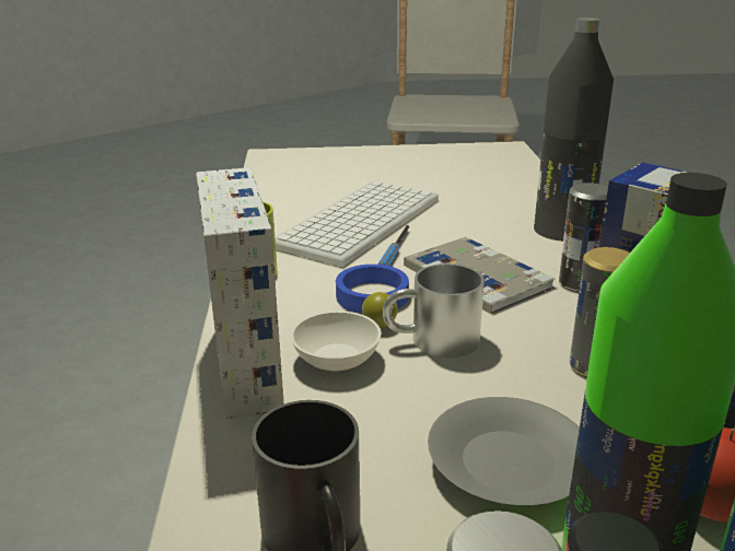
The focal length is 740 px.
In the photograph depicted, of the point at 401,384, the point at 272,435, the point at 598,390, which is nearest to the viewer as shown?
the point at 598,390

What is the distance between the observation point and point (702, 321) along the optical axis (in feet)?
1.38

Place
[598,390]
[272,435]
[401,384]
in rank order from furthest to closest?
[401,384] → [272,435] → [598,390]

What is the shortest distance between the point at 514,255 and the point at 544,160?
148 millimetres

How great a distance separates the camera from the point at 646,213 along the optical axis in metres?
0.75

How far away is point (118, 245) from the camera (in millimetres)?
2705

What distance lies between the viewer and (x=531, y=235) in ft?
3.69

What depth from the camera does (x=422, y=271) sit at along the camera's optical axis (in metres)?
0.84

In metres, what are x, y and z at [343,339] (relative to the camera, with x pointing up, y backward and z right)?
(-0.074, -0.848, -0.027)

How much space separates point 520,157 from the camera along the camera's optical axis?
57.65 inches

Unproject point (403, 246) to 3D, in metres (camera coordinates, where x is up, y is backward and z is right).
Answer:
(0.043, -1.093, 0.052)

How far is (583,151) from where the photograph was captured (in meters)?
1.04

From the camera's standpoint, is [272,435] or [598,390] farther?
[272,435]

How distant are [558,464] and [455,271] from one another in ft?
0.89

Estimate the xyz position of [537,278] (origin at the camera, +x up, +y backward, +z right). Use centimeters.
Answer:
(-0.4, -96.9, 22.3)

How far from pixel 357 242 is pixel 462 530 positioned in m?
0.57

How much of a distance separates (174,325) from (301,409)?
1.68 m

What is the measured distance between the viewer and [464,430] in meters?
0.70

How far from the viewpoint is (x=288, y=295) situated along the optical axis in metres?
0.96

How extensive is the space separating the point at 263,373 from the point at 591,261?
1.126ft

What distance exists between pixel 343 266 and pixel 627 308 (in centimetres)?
62.0
